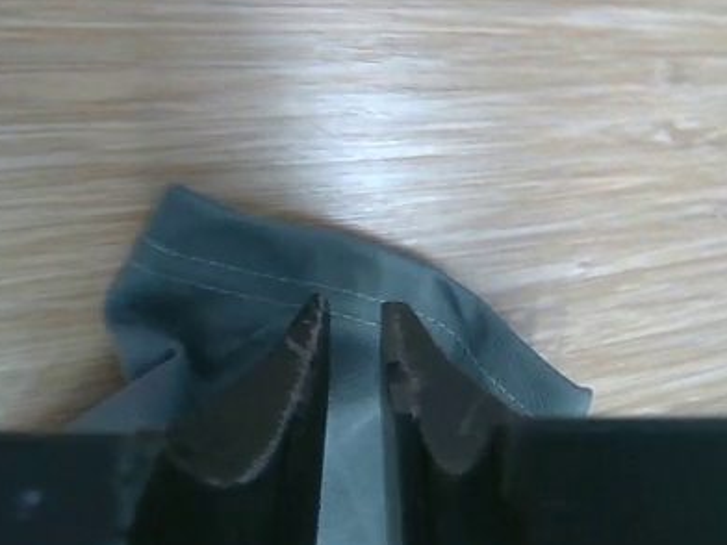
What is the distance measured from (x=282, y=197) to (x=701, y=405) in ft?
0.530

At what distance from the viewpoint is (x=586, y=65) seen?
0.546 ft

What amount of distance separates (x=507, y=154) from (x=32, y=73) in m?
0.101

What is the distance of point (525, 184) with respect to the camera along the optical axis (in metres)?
0.173

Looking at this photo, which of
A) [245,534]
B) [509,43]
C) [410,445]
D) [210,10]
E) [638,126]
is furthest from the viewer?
[638,126]

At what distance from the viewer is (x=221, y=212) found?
5.71 inches

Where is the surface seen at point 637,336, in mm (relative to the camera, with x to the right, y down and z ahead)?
(78, 18, 209)

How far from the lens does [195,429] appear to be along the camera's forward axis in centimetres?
8.3

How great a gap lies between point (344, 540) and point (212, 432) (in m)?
0.121

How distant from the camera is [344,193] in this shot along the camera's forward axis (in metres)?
0.155

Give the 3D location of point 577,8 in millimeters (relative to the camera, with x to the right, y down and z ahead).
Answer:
(48, -60, 159)

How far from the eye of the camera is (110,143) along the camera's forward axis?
0.435 feet

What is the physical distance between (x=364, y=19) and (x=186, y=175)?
0.047 metres

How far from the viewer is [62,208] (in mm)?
134

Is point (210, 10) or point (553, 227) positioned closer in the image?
point (210, 10)

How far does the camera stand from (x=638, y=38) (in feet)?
0.555

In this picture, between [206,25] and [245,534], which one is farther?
[206,25]

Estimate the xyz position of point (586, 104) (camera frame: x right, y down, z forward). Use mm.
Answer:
(53, -40, 171)

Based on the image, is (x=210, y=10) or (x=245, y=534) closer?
(x=245, y=534)

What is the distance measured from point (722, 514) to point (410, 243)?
0.444 feet

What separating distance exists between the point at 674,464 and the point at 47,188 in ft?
0.406

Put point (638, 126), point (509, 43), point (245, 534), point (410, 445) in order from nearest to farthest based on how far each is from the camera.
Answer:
point (245, 534) → point (410, 445) → point (509, 43) → point (638, 126)

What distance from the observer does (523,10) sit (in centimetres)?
15.4
